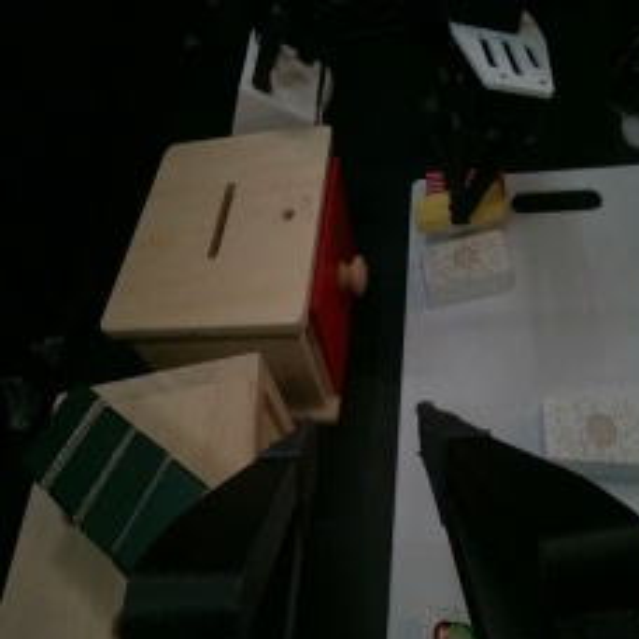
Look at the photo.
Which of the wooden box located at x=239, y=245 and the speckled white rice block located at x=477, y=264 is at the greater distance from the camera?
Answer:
The speckled white rice block is more distant.
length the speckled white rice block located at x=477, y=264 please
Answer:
Looks like 6.6 cm.
